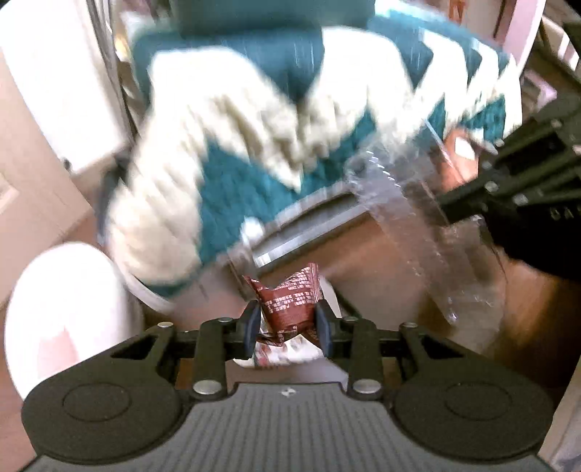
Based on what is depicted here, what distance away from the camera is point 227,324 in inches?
4.15

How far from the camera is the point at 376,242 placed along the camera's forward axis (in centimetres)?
52.7

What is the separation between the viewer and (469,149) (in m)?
0.447

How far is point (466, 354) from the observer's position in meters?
0.064

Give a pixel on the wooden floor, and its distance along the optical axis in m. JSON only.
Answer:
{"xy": [381, 269], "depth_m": 0.499}

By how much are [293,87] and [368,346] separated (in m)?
0.172

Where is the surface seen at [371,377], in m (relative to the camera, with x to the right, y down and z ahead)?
(0.022, 0.035, 0.062)

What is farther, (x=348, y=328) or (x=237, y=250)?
(x=237, y=250)

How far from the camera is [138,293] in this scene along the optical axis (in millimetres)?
178

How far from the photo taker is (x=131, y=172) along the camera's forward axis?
0.501 feet

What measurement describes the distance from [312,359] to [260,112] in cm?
34.0

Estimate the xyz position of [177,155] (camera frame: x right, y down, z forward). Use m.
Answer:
(-0.071, -0.056, 0.159)

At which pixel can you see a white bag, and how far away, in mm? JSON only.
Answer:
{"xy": [65, 309], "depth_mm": 274}

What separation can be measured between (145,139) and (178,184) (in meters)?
0.039

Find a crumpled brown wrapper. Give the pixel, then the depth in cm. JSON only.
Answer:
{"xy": [291, 305], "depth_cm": 14.3}

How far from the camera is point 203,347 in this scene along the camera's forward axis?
0.082 metres

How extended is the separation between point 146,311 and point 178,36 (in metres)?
0.454

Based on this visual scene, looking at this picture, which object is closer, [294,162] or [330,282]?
[294,162]

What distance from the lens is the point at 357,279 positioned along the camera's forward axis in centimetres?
48.8

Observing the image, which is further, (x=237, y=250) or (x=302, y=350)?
(x=302, y=350)
